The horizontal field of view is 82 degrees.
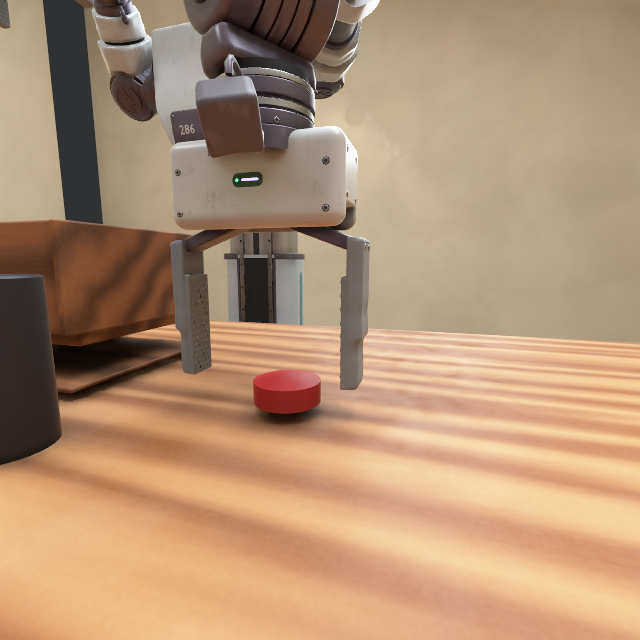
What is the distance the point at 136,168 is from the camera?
2.525 m

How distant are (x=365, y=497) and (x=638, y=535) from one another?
3.89 inches

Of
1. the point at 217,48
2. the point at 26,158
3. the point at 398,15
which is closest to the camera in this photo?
the point at 217,48

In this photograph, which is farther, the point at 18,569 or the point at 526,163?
the point at 526,163

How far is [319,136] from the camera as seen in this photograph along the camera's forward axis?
197 mm

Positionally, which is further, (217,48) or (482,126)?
(482,126)

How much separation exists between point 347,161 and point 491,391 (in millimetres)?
199

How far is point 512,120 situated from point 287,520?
224.2 cm

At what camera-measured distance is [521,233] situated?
190.9 centimetres

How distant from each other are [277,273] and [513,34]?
185.4 cm

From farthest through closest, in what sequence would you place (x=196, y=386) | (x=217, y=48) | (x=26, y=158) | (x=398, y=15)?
1. (x=26, y=158)
2. (x=398, y=15)
3. (x=196, y=386)
4. (x=217, y=48)

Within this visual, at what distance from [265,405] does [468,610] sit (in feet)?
0.473

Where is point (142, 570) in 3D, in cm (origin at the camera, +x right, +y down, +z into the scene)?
(-5.7, 8.0, 11.8)

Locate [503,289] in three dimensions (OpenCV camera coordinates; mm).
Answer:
(984, -164, 1973)

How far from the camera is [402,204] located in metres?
2.058

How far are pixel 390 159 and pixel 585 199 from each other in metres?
0.988

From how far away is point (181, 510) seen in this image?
0.147m

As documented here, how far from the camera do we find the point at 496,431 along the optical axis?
0.215 metres

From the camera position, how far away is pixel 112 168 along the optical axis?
258.2cm

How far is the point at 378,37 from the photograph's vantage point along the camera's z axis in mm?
1968

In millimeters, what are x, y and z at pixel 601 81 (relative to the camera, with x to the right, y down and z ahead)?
(1316, -1115, 1721)

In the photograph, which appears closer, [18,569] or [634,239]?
[18,569]

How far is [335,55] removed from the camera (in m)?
0.592
